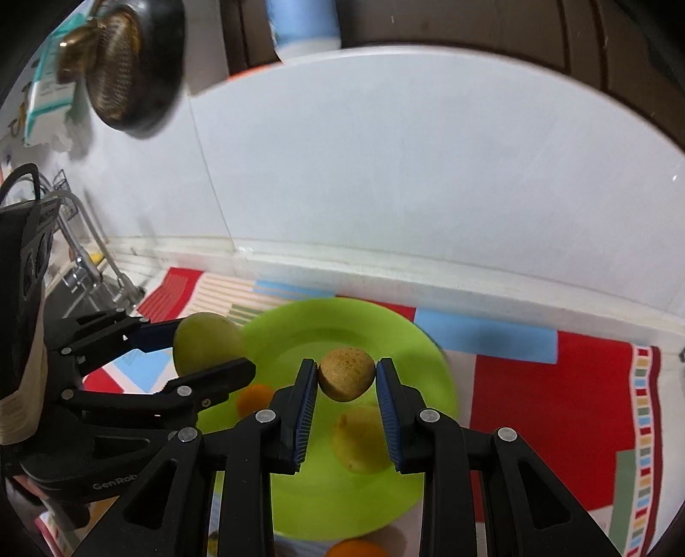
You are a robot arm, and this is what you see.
**Question:** How far does the small brown fruit located at (347, 379) lie from the point of view of this shot, in centimeters? Just the number.
**Answer:** 11.1

**Question:** How far does the plate located at (398, 339) lie from the point of view of this shot, in centimeters? Just the number.
**Answer:** 22.9

**Question:** How far does the point at (128, 347) lie from the point of view of this shot, in centimeters? Just the number.
**Answer:** 12.1

**Question:** How far does the point at (564, 214) lie from the point of view of this shot, in centimeters? Just the number.
**Answer:** 15.6

**Question:** How far does the point at (424, 131) lie from the point of view of this shot, in centimeters? Just the number.
**Answer:** 16.0

**Question:** How far does the point at (343, 137) lie from the point of view of this shot, in centimeters? Just the number.
**Answer:** 18.3

